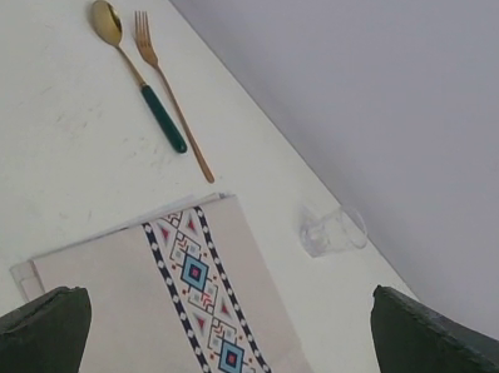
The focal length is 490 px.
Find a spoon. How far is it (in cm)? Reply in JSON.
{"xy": [104, 19], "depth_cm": 52.4}
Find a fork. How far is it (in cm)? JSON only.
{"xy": [141, 16], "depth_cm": 58.3}
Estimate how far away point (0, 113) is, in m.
0.412
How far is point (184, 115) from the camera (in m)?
0.589
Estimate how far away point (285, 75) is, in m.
0.698
